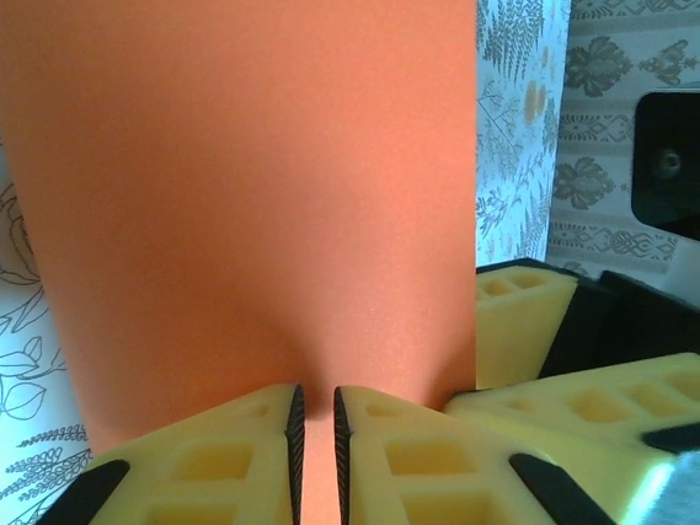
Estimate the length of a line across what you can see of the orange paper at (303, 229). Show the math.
True size: about 9.3 cm
Opposite edges: (27, 229), (473, 229)
Size in pixels = 473 - 27 = 446 px
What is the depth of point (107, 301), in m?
0.09
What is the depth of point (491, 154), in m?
0.36
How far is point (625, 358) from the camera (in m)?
0.15
